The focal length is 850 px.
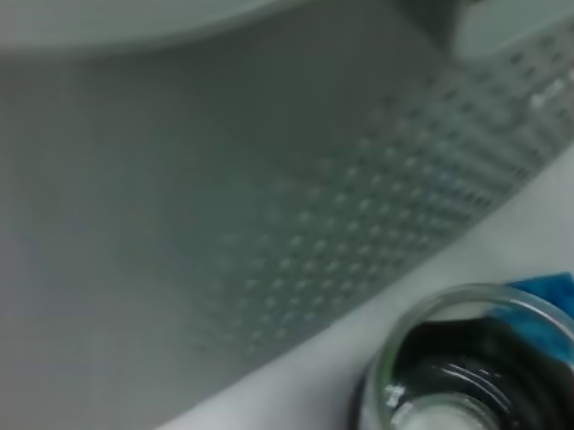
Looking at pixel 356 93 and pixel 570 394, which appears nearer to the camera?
pixel 356 93

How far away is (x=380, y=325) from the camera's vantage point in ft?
0.965

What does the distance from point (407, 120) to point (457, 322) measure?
108mm

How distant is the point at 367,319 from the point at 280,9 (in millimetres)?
209

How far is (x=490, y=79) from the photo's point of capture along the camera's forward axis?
183 millimetres

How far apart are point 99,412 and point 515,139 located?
0.135m

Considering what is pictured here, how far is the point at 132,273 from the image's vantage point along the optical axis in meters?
0.153

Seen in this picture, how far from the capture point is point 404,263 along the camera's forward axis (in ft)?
0.904

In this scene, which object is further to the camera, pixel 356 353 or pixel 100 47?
pixel 356 353

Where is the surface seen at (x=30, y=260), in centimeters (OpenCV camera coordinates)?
(-4.0, 0.7, 13.8)

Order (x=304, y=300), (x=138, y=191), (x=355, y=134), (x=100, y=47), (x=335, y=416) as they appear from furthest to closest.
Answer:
1. (x=335, y=416)
2. (x=304, y=300)
3. (x=355, y=134)
4. (x=138, y=191)
5. (x=100, y=47)

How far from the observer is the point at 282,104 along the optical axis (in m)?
0.131

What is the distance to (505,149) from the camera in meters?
0.244

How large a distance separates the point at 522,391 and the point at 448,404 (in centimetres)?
2.4

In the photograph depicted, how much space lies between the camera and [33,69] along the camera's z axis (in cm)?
9.3

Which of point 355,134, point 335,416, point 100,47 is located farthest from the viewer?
point 335,416

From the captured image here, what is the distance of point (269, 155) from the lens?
0.144 m

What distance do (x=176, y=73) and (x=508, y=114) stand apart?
0.132 metres

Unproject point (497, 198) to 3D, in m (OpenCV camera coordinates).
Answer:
(0.074, -0.006, 0.298)

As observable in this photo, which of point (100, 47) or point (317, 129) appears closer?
point (100, 47)

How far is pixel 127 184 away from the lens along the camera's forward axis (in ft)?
0.411

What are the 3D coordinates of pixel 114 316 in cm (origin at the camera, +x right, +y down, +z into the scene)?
(-3.3, 2.0, 16.5)

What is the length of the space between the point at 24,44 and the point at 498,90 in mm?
132
